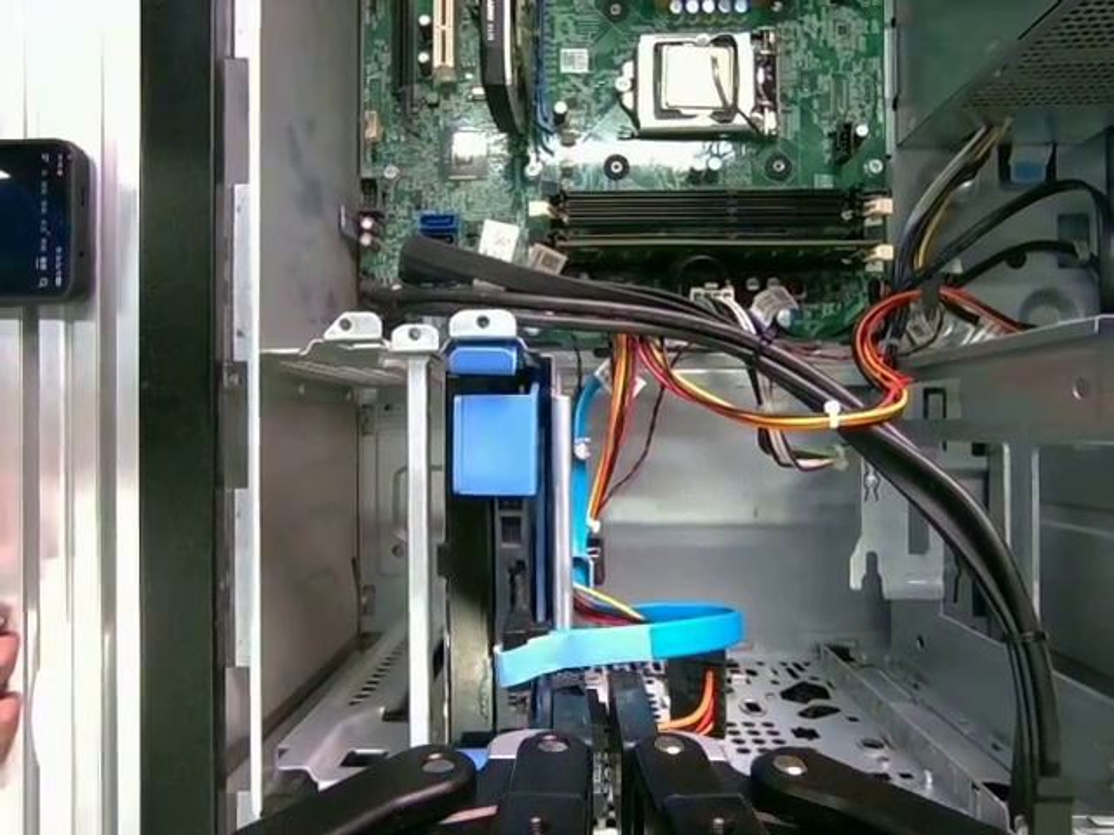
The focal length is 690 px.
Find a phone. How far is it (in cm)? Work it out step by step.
Position in the image: (44, 173)
Endpoints: (46, 140), (46, 301)
Span in pixels = 301 - 140 = 161 px
True span ≈ 7.8 cm
Depth = focal length · true span / span in pixels = 690 · 7.8 / 161 = 33.4 cm
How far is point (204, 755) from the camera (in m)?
0.163
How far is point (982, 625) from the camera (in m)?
0.315
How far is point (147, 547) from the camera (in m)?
0.164
